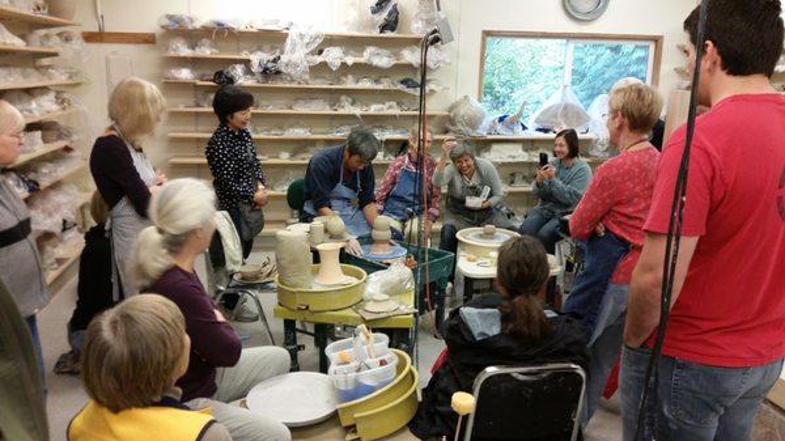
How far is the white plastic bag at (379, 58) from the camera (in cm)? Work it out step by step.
Endpoints: (362, 53), (396, 61)
Real span ≈ 31.5 cm
Span in pixels = √((396 - 362)² + (61 - 53)²) = 35 px
Focal length ≈ 550 px
Distance from the camera = focal length × real span / span in pixels = 550 × 31.5 / 35 = 495.0 cm
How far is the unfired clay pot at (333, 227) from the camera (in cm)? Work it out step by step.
Endpoints: (335, 215), (335, 239)
Real span ≈ 12.7 cm
Span in pixels = 239 - 215 = 24 px
Distance from the camera = focal length × real span / span in pixels = 550 × 12.7 / 24 = 291.0 cm
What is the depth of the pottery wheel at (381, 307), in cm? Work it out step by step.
Endpoints: (362, 307), (400, 305)
Real span ≈ 15.2 cm
Span in pixels = √((400 - 362)² + (307 - 305)²) = 38 px
Distance from the camera = focal length × real span / span in pixels = 550 × 15.2 / 38 = 220.0 cm
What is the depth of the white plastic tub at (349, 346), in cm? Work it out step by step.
Endpoints: (325, 353), (389, 341)
Real span ≈ 23.0 cm
Span in pixels = √((389 - 325)² + (353 - 341)²) = 65 px
Distance from the camera = focal length × real span / span in pixels = 550 × 23.0 / 65 = 194.6 cm
